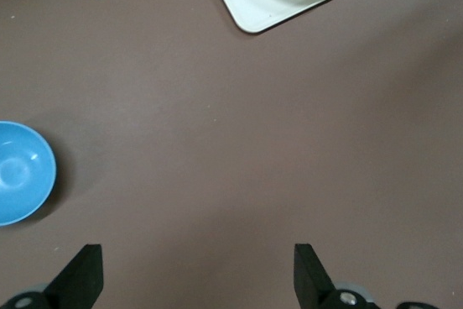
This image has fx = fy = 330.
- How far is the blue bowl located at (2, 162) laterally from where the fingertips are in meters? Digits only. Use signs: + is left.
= 0.296
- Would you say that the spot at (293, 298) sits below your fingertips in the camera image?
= yes
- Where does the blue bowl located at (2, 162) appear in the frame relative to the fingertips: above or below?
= above
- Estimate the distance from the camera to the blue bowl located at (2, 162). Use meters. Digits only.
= 0.452
